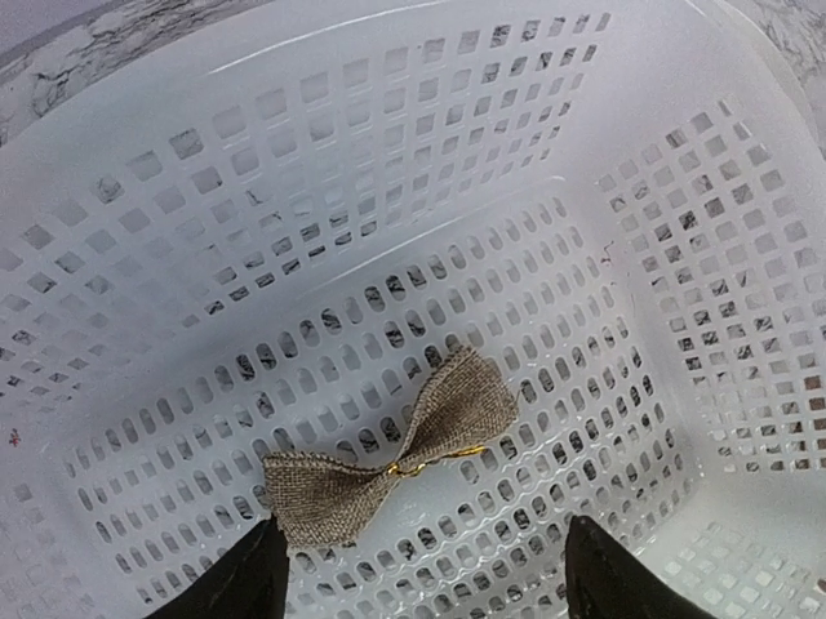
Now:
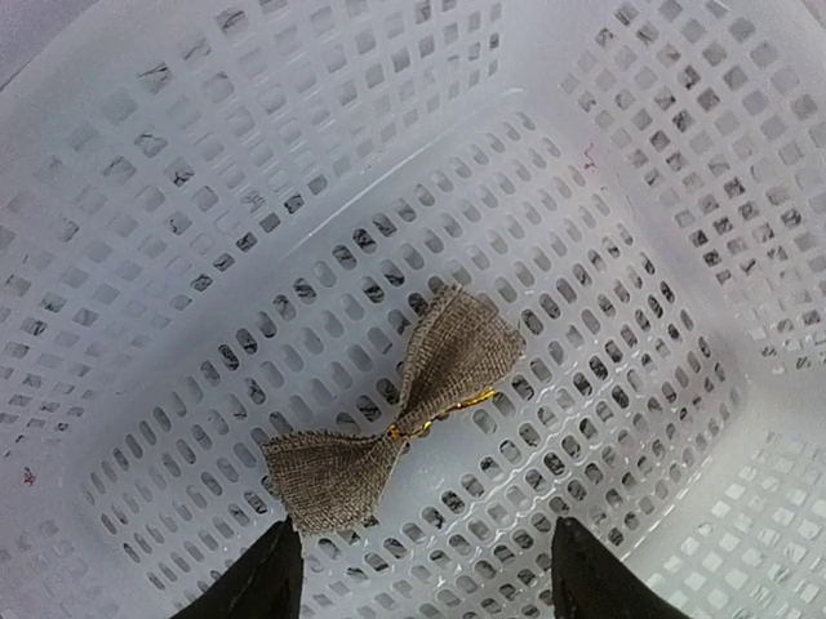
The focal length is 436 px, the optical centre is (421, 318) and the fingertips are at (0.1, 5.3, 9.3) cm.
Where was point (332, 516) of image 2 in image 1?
[319, 534]
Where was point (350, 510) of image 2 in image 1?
[337, 531]
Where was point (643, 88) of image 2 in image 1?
[672, 205]
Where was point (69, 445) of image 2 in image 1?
[61, 416]
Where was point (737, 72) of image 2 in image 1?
[757, 215]
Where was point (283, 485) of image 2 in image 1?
[277, 498]
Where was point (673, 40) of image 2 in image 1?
[709, 173]
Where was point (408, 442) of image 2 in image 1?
[401, 479]
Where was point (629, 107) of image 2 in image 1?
[654, 218]
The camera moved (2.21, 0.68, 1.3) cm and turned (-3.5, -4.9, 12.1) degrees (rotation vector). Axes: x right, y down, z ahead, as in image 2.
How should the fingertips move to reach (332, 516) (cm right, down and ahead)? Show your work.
Match in image 1: (319, 534)
Lens distortion: large, but it mostly cancels out here
Without the rotation = (319, 534) rotated by (3.5, 4.9, -12.1) degrees = (402, 512)
Disparity in x = 402 - 332 = 70 px
Pixels from centre = 402 - 421 = -19 px
Depth = (focal length × move right - pixels from centre × move ahead) / disparity = (436 × 2.21 - (-19) × 1.3) / 70 = (963.56 - (-24.7)) / 70 = 988.26 / 70 = 14.1 cm
Right of the camera ≈ -3.1 cm
Down from the camera ≈ 7.0 cm
From the fingertips = (right, down, depth) - fingertips = (-3.1, 7.0, 14.1) - (0.1, 5.3, 9.3) = (-3.2, 1.7, 4.8) cm
If I closed now, would that point be between the fingertips? no
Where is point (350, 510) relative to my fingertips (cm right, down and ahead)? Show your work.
Match in image 1: (337, 531)
Lens distortion: large, but it mostly cancels out here
Without the rotation = (337, 531) rotated by (3.5, 4.9, -12.1) degrees = (419, 506)
Disparity in x = 419 - 350 = 69 px
Pixels from centre = 419 - 421 = -2 px
Depth = (focal length × move right - pixels from centre × move ahead) / disparity = (436 × 2.21 - (-2) × 1.3) / 69 = (963.56 - (-2.6)) / 69 = 966.16 / 69 = 14.0 cm
Right of the camera ≈ -2.5 cm
Down from the camera ≈ 6.6 cm
From the fingertips = (right, down, depth) - fingertips = (-2.5, 6.6, 14.0) - (0.1, 5.3, 9.3) = (-2.6, 1.3, 4.7) cm
If I closed now, would that point be between the fingertips? no
